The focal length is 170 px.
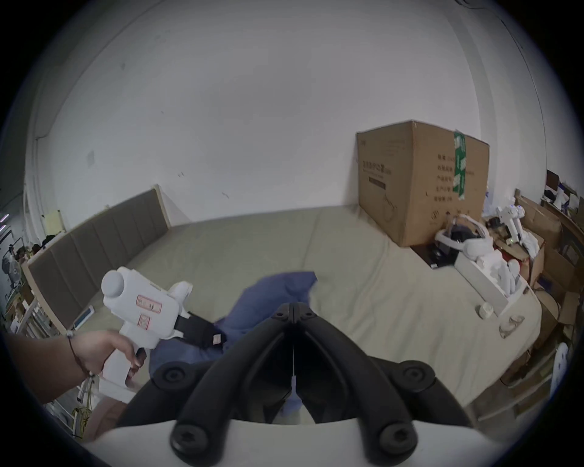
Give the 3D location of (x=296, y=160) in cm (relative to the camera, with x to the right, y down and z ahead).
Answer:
(2.9, -47.1, 104.6)

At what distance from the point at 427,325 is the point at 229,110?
1.396 m

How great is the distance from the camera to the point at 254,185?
3.675ft

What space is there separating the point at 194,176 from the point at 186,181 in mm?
84

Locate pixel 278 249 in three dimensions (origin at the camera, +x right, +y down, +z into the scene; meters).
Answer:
(-0.054, 0.064, 0.708)

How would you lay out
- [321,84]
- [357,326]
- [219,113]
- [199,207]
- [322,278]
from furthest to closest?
[199,207]
[219,113]
[321,84]
[322,278]
[357,326]

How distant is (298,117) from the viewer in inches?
36.28

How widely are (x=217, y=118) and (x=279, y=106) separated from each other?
41.2 cm

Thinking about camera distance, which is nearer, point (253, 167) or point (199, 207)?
point (253, 167)

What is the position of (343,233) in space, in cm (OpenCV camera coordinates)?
(23.9, -0.3, 77.5)

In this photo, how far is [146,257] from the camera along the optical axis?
2.532 feet

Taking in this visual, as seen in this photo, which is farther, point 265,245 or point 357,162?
point 357,162

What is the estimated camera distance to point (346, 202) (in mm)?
1161

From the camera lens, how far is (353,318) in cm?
37.2

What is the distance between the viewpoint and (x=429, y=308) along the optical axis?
33.6 centimetres

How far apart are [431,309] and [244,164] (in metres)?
1.194

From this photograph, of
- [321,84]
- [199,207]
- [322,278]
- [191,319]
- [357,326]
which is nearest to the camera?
[191,319]

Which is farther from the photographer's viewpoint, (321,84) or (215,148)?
(215,148)

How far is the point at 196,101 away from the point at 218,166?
52.5 centimetres

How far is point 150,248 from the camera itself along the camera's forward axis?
0.886m

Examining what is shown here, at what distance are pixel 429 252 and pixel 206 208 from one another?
4.514ft

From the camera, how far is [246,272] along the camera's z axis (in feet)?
1.926

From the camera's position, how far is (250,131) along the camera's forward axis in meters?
0.960
